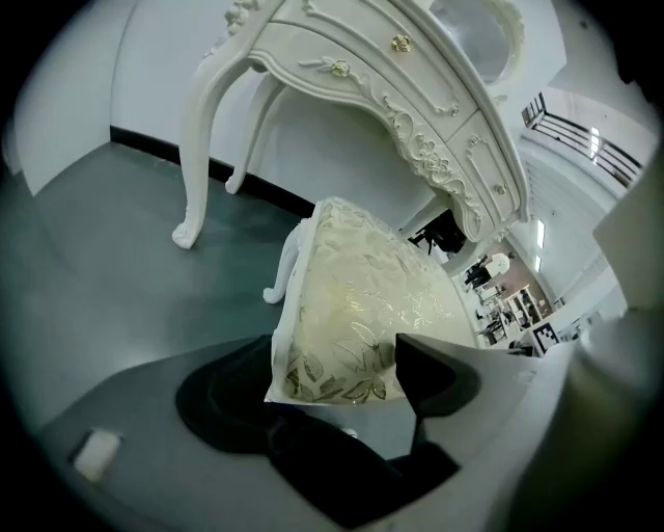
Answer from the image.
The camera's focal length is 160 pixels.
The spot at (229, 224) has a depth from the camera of 577 mm.
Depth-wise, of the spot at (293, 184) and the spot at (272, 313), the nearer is the spot at (272, 313).
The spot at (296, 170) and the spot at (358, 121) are 349 mm apart.
